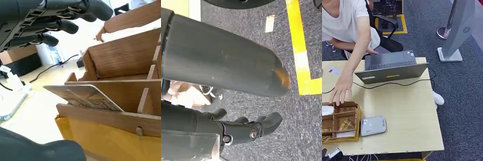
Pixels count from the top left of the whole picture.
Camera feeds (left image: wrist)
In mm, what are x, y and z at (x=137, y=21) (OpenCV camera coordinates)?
(97, -101, 255)

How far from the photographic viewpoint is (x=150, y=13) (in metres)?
0.24

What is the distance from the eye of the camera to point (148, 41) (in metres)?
0.20

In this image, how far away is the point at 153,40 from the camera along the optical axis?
0.19 meters

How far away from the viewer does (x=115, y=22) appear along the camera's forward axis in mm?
275

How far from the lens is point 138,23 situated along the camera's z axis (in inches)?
10.05

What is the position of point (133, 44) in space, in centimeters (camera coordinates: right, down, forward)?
(7.4, -5.0, 20.8)

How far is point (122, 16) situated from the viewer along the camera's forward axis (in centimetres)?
26.3

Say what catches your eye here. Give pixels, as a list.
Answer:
- card [82, 96]

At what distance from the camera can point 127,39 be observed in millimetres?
208

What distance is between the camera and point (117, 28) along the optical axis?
0.908 ft
